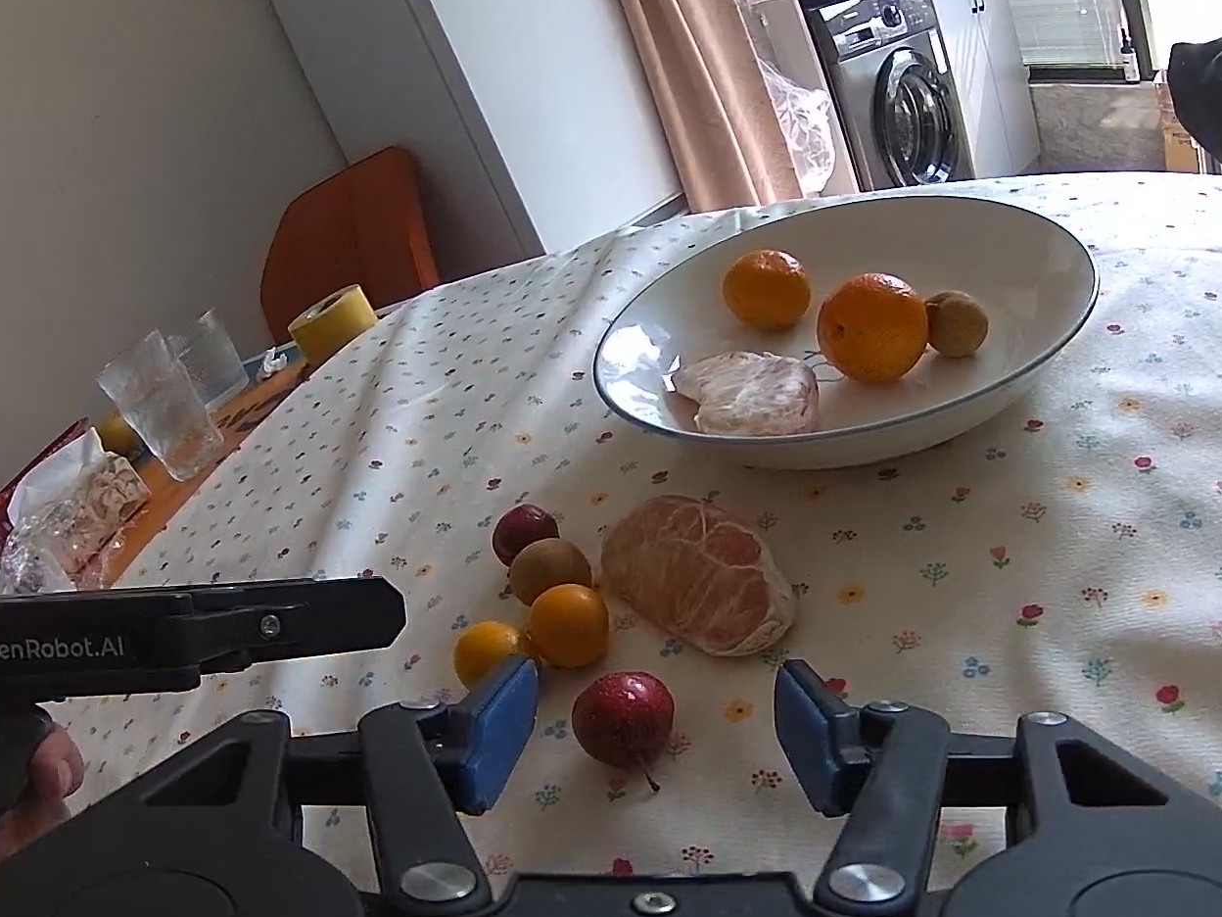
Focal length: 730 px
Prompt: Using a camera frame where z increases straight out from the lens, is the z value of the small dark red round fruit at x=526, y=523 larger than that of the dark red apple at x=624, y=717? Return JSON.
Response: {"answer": "yes"}

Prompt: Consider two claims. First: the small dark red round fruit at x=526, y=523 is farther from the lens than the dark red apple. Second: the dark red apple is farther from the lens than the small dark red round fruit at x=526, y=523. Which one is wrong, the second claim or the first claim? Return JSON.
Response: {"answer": "the second claim"}

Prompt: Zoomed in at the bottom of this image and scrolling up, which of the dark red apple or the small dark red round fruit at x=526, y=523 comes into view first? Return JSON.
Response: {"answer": "the dark red apple"}

